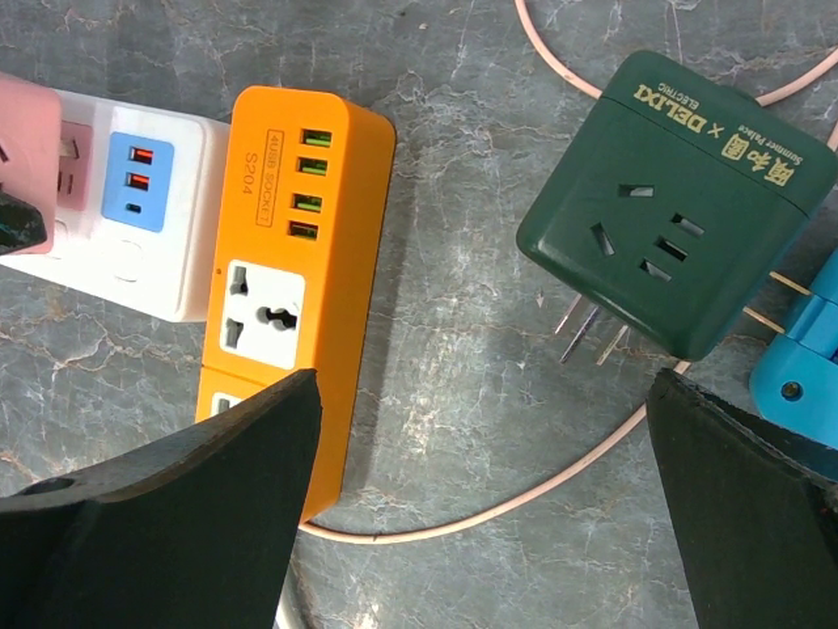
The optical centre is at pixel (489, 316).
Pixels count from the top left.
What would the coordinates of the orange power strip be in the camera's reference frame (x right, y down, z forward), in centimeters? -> (-5.9, -5.8, 18.9)
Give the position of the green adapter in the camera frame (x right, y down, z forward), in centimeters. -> (4.6, -3.0, 12.8)
